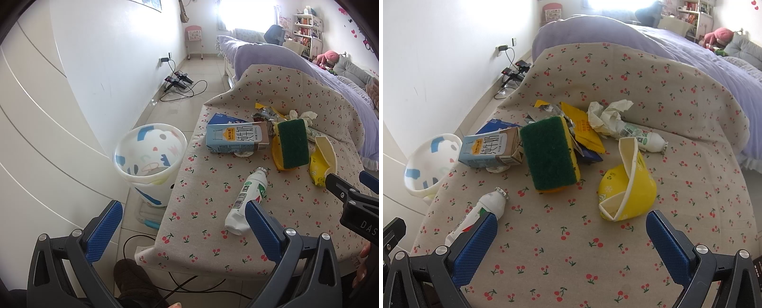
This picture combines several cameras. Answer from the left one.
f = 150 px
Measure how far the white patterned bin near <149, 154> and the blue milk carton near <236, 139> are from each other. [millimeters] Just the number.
323
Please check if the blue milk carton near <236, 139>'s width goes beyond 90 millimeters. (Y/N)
N
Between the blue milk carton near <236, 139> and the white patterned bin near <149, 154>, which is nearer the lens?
blue milk carton
